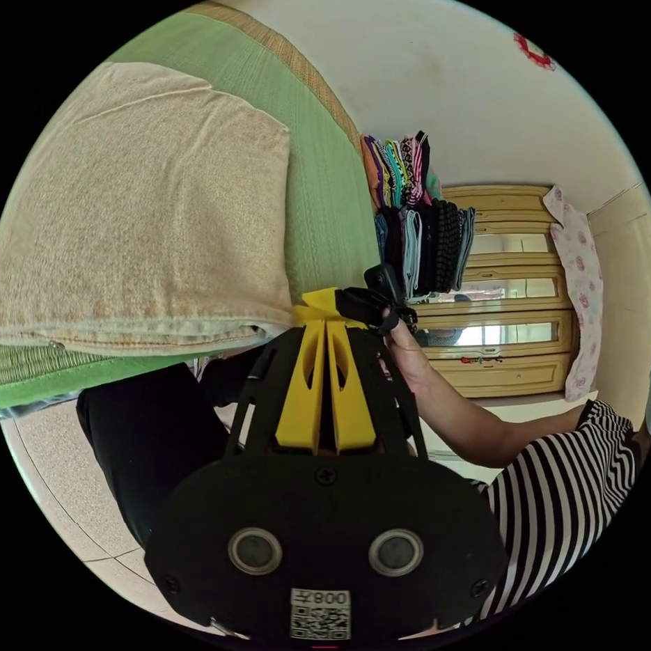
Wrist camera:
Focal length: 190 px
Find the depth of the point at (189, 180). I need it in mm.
122 mm.
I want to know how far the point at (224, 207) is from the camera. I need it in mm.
163 mm.
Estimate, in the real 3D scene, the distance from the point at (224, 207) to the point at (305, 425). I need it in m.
0.208 m.
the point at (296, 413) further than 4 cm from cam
Yes.
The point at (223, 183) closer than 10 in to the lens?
Yes.
